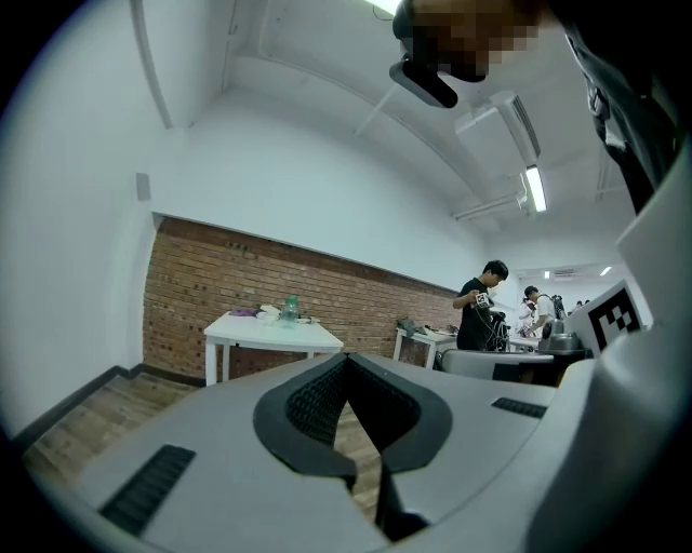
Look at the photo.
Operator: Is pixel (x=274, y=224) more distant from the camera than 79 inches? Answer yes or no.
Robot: No
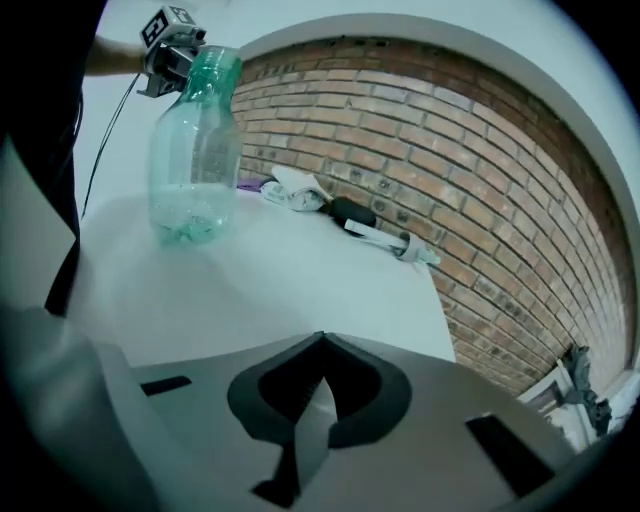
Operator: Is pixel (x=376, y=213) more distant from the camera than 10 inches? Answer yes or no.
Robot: Yes
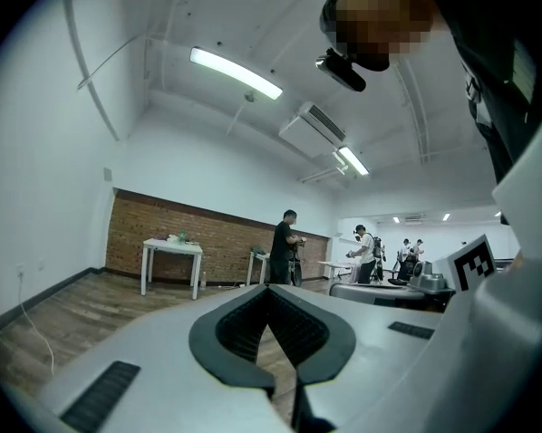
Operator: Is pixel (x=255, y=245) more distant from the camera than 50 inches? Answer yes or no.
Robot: Yes
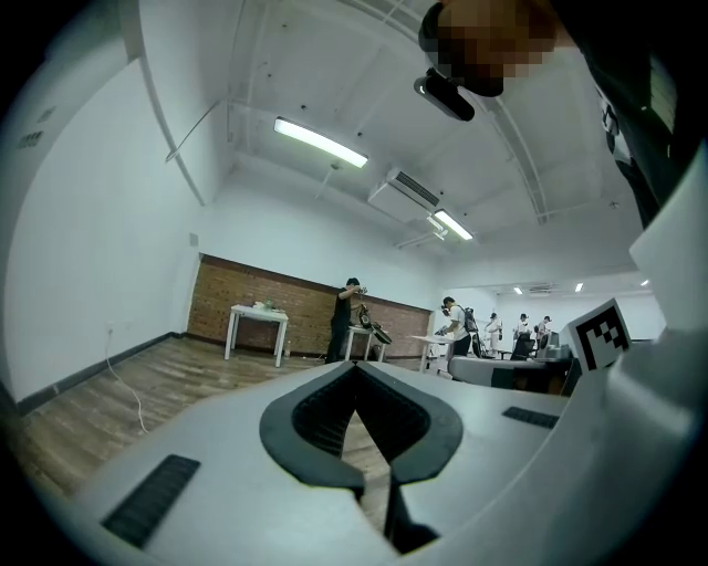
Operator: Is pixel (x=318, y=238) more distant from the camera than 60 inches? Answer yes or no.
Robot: Yes
